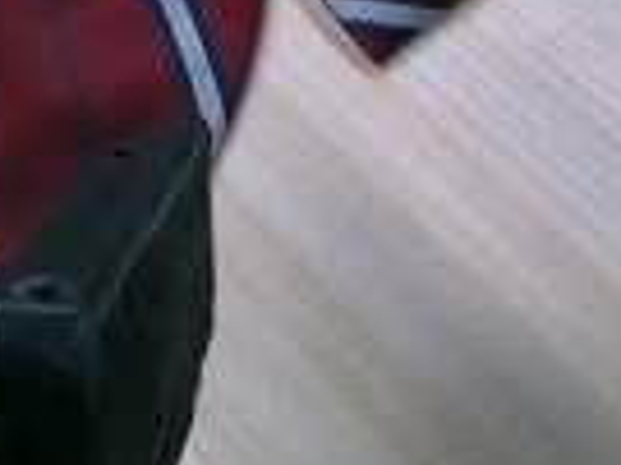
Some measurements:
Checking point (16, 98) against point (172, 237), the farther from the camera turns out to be point (16, 98).
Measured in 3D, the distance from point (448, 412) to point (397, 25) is 6 centimeters.
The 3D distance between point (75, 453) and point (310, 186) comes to 8 centimeters.
